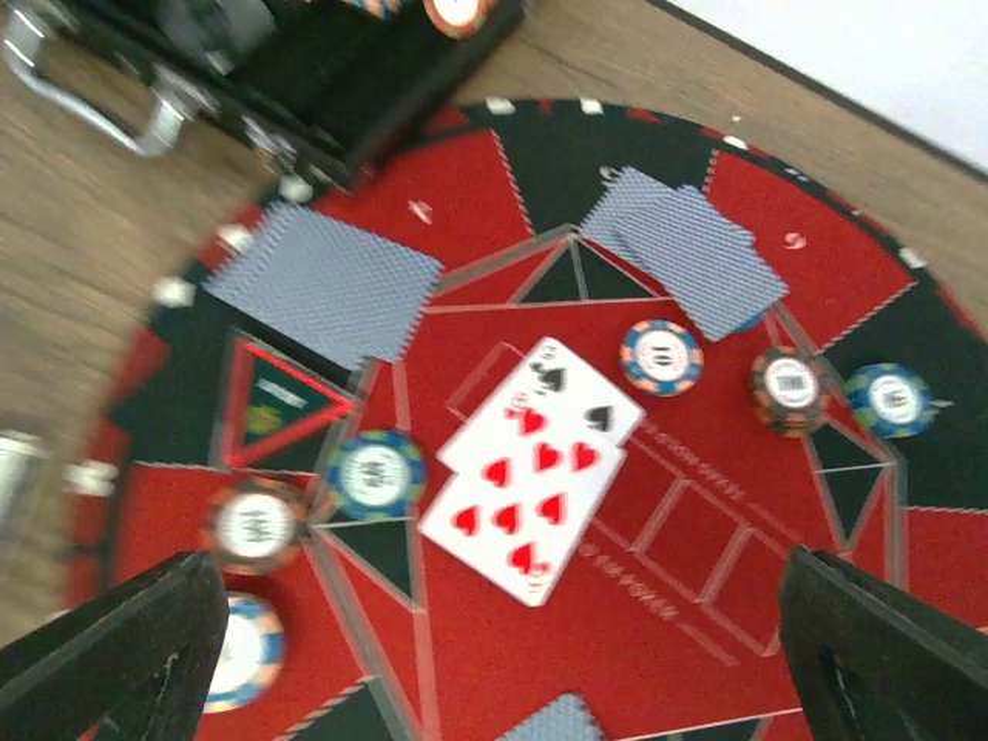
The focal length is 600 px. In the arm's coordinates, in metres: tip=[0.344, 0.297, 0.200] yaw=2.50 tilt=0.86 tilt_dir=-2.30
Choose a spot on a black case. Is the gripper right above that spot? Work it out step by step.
Black case: at (331, 91)
Where the gripper would land: (454, 619)
Gap right in the picture ≈ -0.079 m
Gap up in the picture ≈ 0.267 m
Picture right, in the arm's axes = (cos(yaw), sin(yaw)) = (cos(2.50), sin(2.50)) = (-0.801, 0.598)
Picture up, in the arm's axes = (-sin(yaw), cos(yaw)) = (-0.598, -0.801)
Move = gap right × picture right + gap up × picture up = -0.079 × (-0.801, 0.598) + 0.267 × (-0.598, -0.801) = (-0.096, -0.261) m
Target = tip + move = (0.344, 0.297) + (-0.096, -0.261) = (0.248, 0.036) m
Distance to move = √((-0.096)² + (-0.261)²) = 0.278 m
Lined up (within 0.02 m)? 0.278 ≥ 0.02, so no
